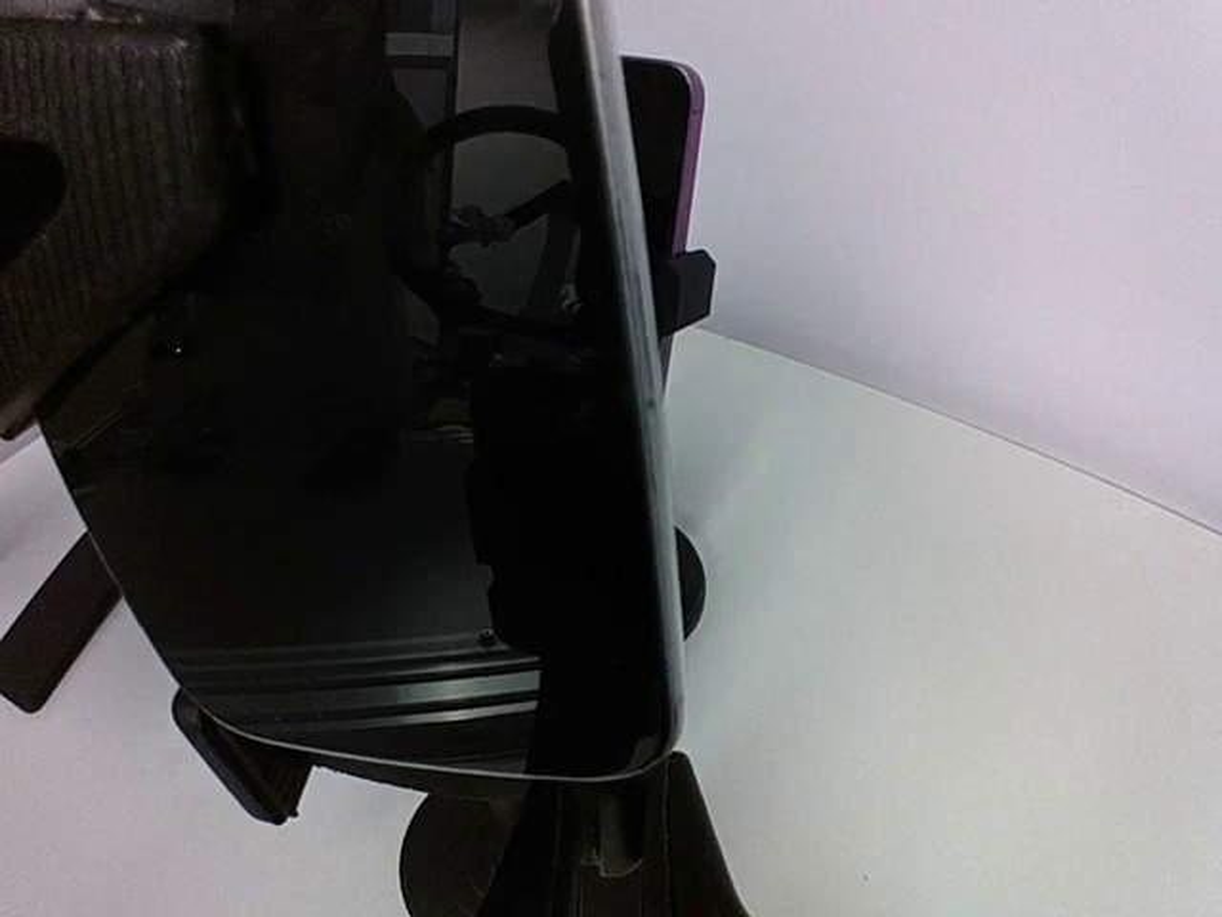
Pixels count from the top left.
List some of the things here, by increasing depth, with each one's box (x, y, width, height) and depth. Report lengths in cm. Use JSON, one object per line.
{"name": "black smartphone", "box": [40, 0, 642, 779], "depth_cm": 5.8}
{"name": "purple smartphone", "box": [624, 57, 81, 209], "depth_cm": 18.3}

